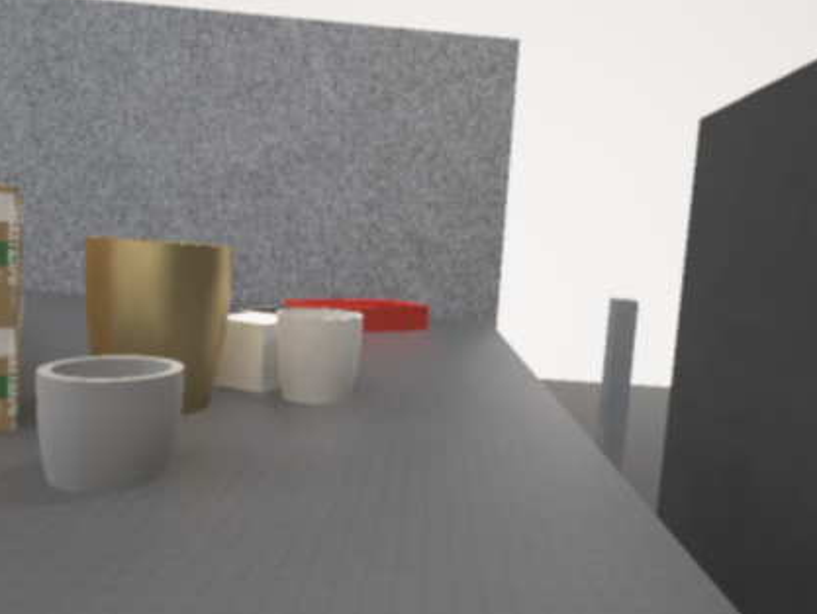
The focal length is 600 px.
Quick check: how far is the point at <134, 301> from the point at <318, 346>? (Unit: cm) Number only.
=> 11.1
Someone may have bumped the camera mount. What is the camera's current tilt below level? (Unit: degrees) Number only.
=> 5
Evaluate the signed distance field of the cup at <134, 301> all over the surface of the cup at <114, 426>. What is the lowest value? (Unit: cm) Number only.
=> 4.8
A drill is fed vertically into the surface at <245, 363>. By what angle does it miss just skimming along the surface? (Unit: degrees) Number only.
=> 0
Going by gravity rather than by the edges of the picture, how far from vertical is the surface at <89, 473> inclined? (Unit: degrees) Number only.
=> 10
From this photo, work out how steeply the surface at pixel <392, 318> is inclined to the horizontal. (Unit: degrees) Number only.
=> 90
